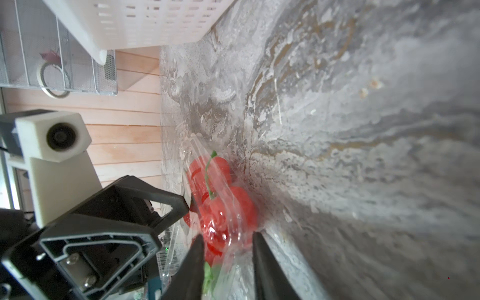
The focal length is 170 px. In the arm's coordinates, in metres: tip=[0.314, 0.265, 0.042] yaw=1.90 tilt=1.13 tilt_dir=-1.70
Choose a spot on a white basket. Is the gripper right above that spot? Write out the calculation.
White basket: pixel (107, 24)
Going straight down, the gripper lands at: (273, 230)
Error right in the image ≈ -0.065 m
Error up in the image ≈ 0.129 m
Image right, in the arm's axes = (cos(yaw), sin(yaw)) = (cos(1.90), sin(1.90)) = (-0.323, 0.946)
Image up, in the arm's axes = (-sin(yaw), cos(yaw)) = (-0.946, -0.323)
Move = error right × image right + error up × image up = -0.065 × (-0.323, 0.946) + 0.129 × (-0.946, -0.323) = (-0.101, -0.103) m
Goal = tip + move = (0.314, 0.265) + (-0.101, -0.103) = (0.213, 0.162) m
Length of the move = √((-0.101)² + (-0.103)²) = 0.144 m
Lined up (within 0.02 m)? 0.144 ≥ 0.02, so no
